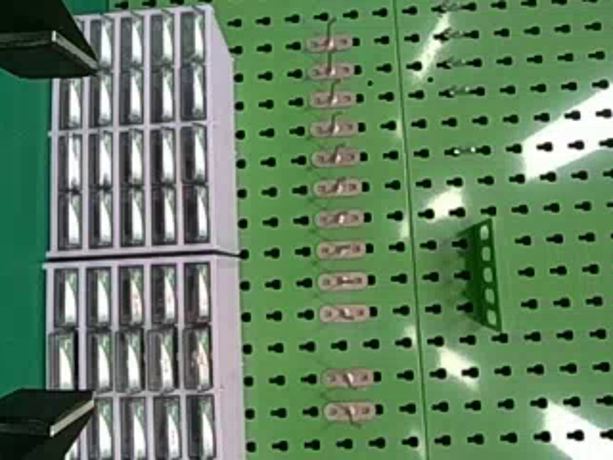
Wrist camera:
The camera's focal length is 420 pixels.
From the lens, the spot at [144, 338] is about 0.50 m away.
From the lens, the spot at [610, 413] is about 0.62 m away.
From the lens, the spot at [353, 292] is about 0.65 m away.
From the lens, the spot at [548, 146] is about 0.68 m away.
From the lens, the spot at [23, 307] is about 0.48 m away.
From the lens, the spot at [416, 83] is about 0.69 m away.
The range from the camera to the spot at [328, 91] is 0.69 m.
